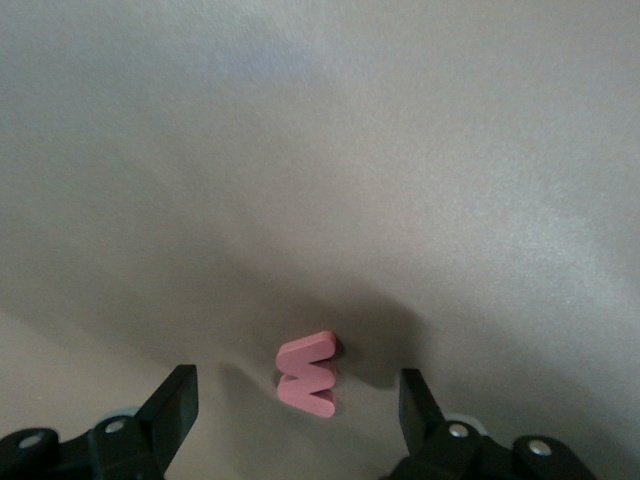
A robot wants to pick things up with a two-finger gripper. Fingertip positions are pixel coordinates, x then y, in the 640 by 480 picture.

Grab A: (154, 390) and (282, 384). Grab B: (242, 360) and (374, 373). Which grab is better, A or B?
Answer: B

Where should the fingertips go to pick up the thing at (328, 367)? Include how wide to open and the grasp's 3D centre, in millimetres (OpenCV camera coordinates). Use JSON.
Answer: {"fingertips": [[255, 370], [361, 373]], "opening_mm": 45, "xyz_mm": [-6, 54, 164]}

